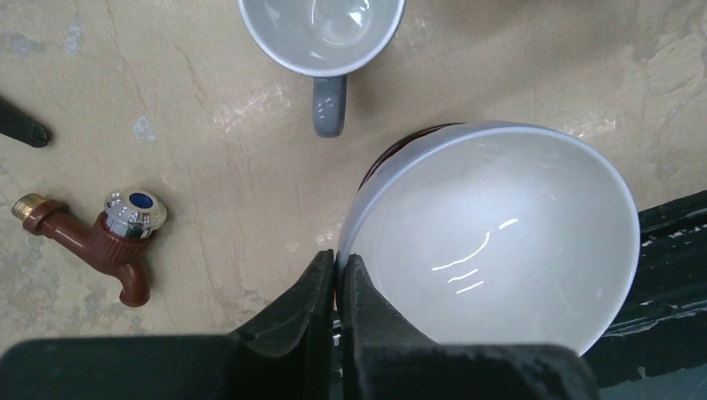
Input: Which of the two, the white bowl at (494,229) or the small brown tap at (112,235), is further from the camera?
Options: the small brown tap | the white bowl
Output: the small brown tap
Input: What's the distance between the spot at (455,289) and the small brown tap at (112,235)?
Options: 5.4 inches | 14.1 inches | 8.7 inches
Output: 8.7 inches
Input: How far is the spot at (287,78) from where the picture was taken?
Options: 9.8 inches | 6.1 inches
Output: 9.8 inches
Input: How far apart are the white bowl at (494,229) and the spot at (468,164) in real space, point to point?
Options: 0.3 inches | 1.5 inches | 0.7 inches
Output: 1.5 inches
Input: I'm checking: the spot at (455,289) further than 20 inches from the camera?
Options: No | Yes
Output: No
Input: Let me know the depth of the spot at (468,164).
Options: 3.7 inches | 6.2 inches
Output: 6.2 inches
Input: Distance of the spot at (667,348) from the lens?
Options: 6.1 inches | 11.1 inches
Output: 11.1 inches
